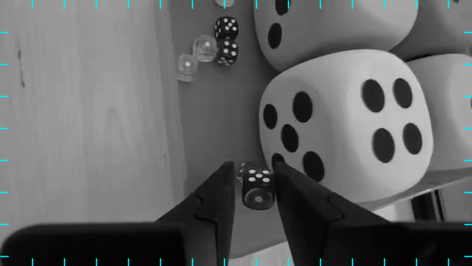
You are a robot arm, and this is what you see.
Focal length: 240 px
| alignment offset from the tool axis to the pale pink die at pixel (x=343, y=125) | 4.3 cm right and 1.8 cm up |
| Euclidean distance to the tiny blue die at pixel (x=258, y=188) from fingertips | 1.0 cm |
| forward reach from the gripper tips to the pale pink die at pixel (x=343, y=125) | 1.6 cm |
